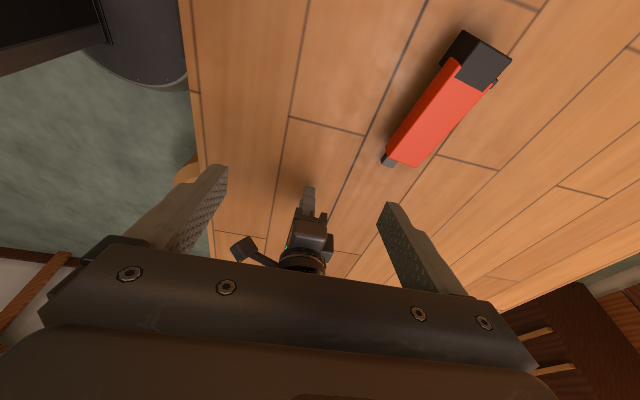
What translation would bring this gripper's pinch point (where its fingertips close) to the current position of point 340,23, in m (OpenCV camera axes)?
(0.030, -0.194, 0.108)

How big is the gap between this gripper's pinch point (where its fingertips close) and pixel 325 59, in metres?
0.216

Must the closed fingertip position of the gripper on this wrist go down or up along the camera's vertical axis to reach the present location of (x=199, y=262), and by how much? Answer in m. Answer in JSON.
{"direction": "down", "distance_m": 0.017}

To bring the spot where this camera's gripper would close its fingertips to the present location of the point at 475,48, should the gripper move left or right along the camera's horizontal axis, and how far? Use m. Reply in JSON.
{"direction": "right", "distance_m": 0.161}

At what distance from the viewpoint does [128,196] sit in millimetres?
1703

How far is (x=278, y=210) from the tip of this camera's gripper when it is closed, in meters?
0.340

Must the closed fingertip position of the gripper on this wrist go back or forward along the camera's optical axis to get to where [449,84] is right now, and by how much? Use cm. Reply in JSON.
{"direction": "forward", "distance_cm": 10.5}

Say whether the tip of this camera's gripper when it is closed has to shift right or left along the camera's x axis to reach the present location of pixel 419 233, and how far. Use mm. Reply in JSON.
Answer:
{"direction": "right", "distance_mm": 61}

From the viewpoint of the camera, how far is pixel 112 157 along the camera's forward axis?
1461 millimetres

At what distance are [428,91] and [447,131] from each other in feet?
0.184

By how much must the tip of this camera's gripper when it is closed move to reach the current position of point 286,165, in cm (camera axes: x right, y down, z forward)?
(-5.0, -5.7, 24.9)

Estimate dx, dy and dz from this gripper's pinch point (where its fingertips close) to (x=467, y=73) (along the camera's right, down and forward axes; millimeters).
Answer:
(164, -132, 97)

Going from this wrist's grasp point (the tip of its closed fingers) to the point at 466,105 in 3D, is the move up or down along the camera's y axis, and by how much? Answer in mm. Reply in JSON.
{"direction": "up", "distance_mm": 108}

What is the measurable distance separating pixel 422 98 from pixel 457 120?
0.165 ft

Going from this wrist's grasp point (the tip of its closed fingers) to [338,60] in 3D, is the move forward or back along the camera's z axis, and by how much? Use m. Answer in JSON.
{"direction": "forward", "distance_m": 0.134}

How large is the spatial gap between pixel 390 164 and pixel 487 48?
0.585 ft

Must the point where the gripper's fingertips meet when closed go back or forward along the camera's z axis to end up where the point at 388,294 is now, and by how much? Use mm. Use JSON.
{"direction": "back", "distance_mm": 86}

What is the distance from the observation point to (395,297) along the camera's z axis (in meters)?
0.067

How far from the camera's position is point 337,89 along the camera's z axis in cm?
31.1

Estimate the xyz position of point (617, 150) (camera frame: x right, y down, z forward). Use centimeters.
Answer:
(46.0, -7.6, 36.4)
